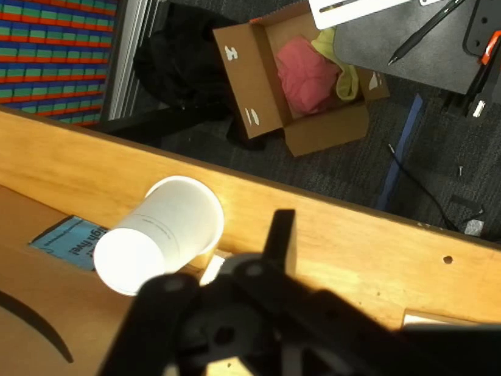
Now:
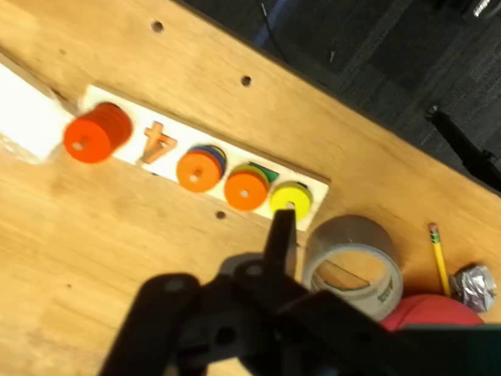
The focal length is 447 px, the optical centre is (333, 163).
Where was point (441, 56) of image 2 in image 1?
out of view
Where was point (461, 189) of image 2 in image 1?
out of view
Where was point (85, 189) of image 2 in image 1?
out of view
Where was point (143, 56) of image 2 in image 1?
[439, 283]
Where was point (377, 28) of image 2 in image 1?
[496, 135]
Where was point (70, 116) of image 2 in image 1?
hidden
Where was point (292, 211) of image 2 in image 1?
moved
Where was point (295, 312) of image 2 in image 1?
on the gripper
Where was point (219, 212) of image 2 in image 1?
out of view
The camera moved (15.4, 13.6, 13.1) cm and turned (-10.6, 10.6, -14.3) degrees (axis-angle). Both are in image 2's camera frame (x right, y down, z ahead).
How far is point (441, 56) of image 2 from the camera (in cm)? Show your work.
Match in image 1: out of view, so can't triangulate
Estimated depth ≈ 129.3 cm
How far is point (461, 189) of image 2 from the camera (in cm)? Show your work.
Match in image 1: out of view, so can't triangulate
Estimated depth ≈ 40.8 cm
